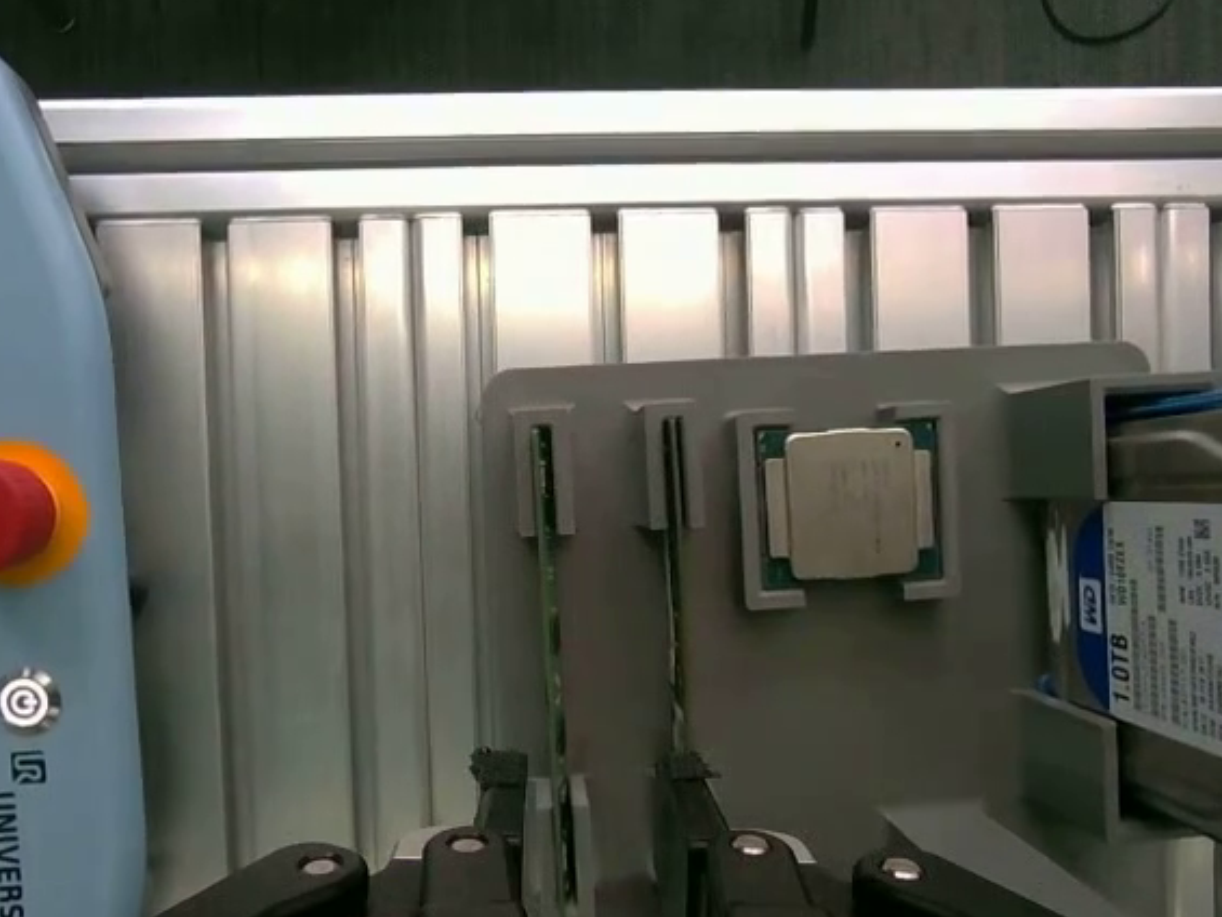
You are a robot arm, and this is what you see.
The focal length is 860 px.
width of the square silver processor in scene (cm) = 4
